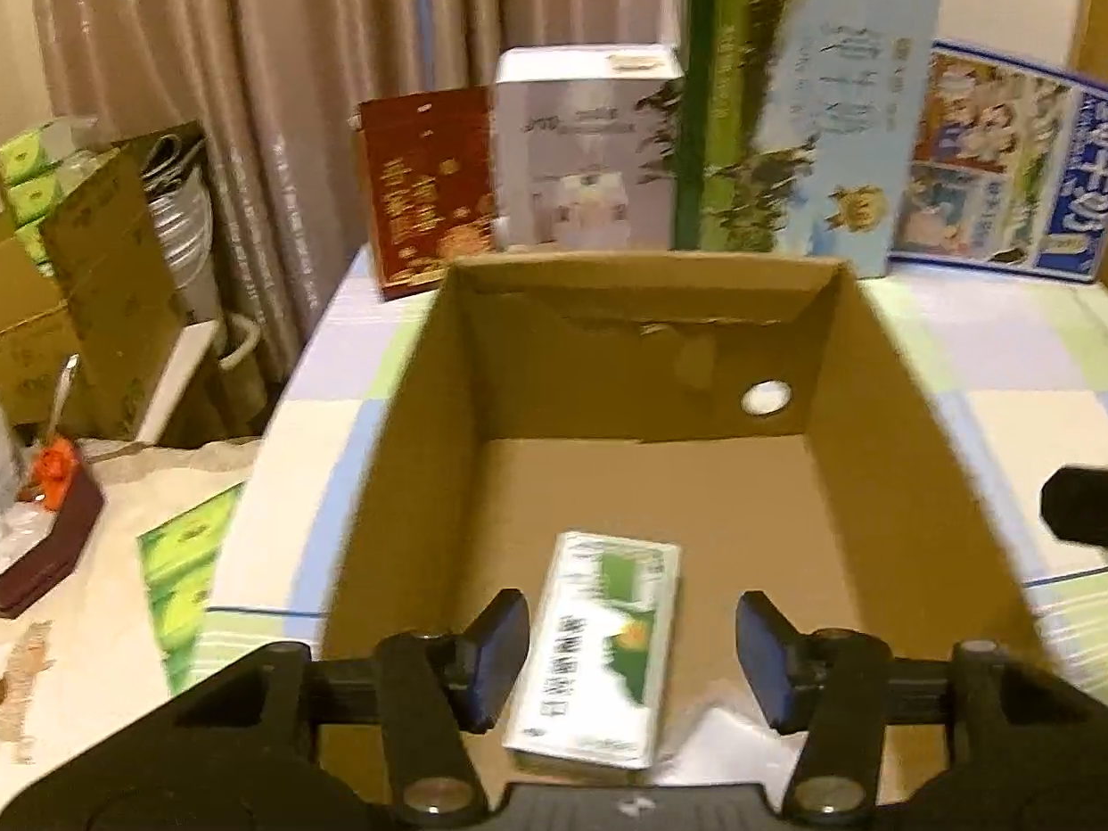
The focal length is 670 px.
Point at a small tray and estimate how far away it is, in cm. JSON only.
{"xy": [80, 506], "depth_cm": 64.8}
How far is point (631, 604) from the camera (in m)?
0.294
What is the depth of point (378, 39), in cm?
113.3
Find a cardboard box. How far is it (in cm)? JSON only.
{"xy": [565, 390], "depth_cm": 38.7}
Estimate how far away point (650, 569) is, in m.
0.308
